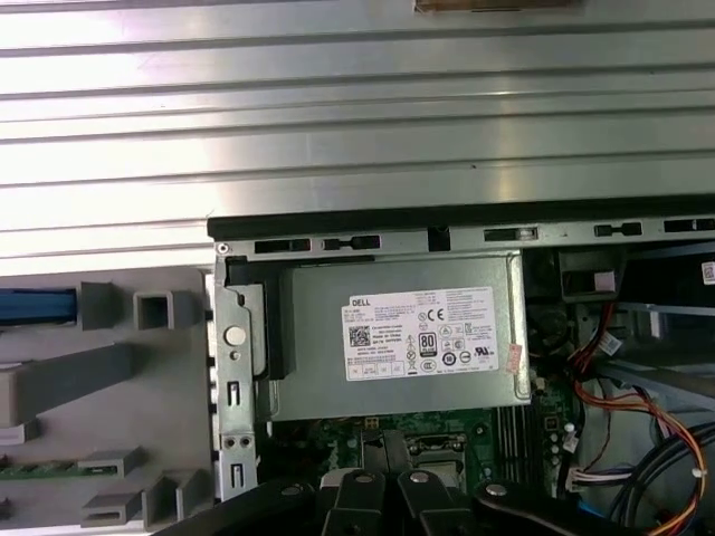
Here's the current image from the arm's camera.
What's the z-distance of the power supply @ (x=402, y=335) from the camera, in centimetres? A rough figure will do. About 22 centimetres from the camera.
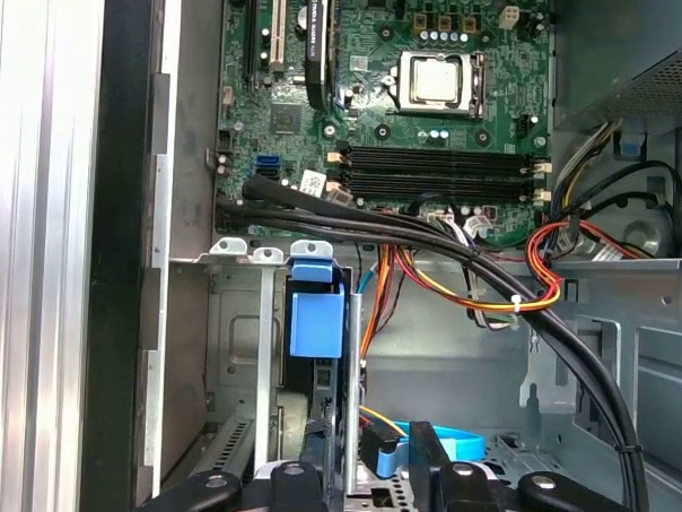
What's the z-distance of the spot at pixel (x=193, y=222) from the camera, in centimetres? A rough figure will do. About 28 centimetres from the camera.
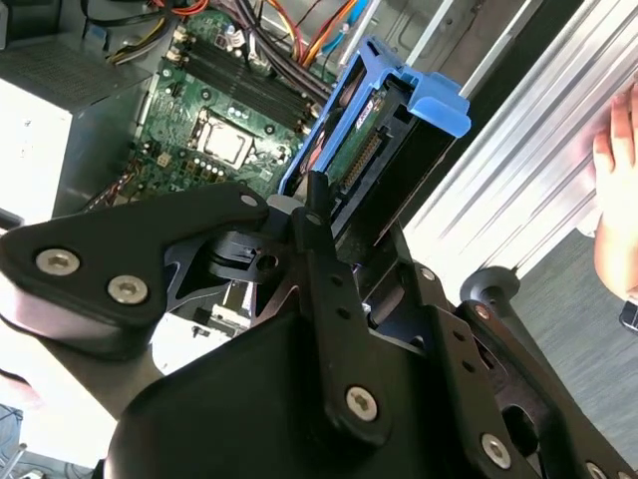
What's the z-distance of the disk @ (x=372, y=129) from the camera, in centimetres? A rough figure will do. About 13 centimetres from the camera.
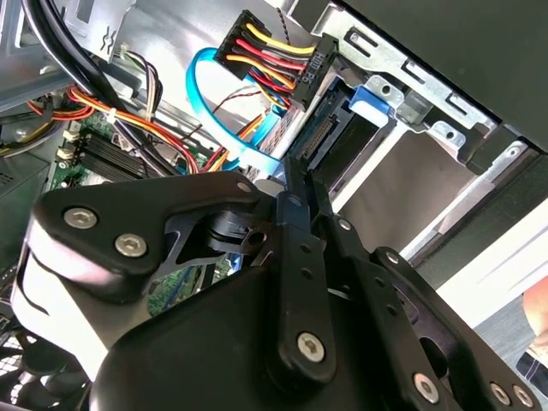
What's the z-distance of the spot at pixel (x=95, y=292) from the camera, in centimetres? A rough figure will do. About 7 centimetres from the camera.
